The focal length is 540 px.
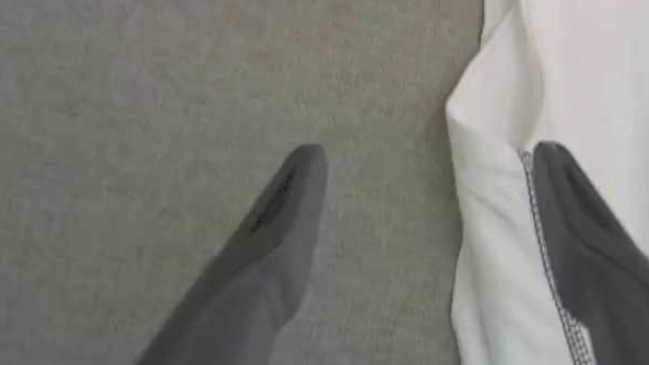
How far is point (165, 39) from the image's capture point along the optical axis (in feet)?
0.597

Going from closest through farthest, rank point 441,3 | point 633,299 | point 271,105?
point 633,299 → point 271,105 → point 441,3

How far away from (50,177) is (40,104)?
23mm

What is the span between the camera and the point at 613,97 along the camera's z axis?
205 mm

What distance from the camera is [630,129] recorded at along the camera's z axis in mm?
202

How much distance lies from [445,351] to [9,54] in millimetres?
163

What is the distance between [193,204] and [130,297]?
0.100 feet

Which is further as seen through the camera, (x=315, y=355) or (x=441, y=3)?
(x=441, y=3)

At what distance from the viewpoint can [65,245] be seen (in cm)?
16.4

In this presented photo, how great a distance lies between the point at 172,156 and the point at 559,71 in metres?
0.147

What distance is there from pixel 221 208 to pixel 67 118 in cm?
5.2

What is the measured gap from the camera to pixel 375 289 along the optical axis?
7.02 inches

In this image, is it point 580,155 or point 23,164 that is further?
point 580,155

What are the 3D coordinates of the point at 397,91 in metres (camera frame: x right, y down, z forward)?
(0.026, -0.034, 0.193)

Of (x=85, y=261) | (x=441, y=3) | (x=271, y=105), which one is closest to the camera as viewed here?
(x=85, y=261)

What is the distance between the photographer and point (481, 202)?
0.582ft

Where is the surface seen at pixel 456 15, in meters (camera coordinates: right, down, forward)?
(0.052, -0.067, 0.206)

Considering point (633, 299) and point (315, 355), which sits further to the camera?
point (315, 355)

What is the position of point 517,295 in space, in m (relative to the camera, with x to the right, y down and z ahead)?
(0.064, 0.038, 0.176)

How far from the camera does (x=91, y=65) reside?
0.175 meters

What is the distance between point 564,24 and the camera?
20.8 cm

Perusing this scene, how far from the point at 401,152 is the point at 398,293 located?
48 mm

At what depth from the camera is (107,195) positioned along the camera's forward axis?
16.8 centimetres
